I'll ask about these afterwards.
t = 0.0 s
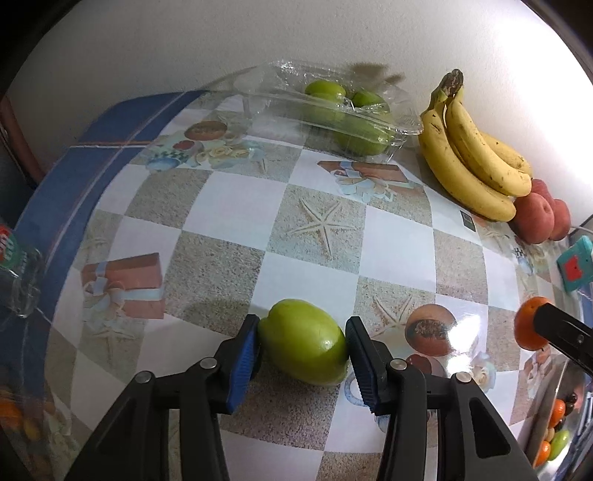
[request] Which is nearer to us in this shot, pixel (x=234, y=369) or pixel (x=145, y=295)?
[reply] Pixel (x=234, y=369).
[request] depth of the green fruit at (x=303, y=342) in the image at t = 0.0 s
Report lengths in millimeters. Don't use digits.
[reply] Ninety-six millimetres.
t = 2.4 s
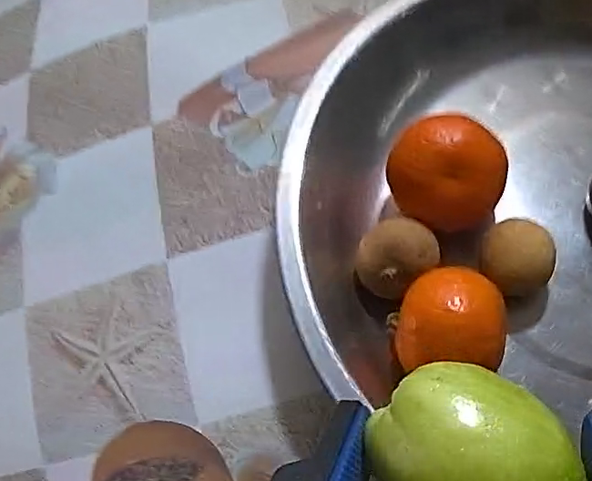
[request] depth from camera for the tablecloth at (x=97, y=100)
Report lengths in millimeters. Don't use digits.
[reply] Two hundred forty-two millimetres.
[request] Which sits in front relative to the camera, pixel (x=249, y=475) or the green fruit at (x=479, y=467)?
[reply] The green fruit at (x=479, y=467).
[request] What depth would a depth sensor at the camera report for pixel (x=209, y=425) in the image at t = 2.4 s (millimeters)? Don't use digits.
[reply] One hundred seventy-nine millimetres.
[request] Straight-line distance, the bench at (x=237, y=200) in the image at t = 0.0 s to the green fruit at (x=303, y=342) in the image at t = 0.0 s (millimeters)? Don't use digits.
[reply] One hundred twenty-two millimetres.
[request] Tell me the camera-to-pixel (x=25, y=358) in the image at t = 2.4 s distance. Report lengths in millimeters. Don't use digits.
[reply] Two hundred millimetres.
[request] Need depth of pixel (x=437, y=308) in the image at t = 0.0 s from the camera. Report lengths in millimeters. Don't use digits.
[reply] One hundred fifty millimetres.
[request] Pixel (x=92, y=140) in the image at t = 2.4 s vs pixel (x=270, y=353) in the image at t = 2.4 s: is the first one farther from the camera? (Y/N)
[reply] Y.
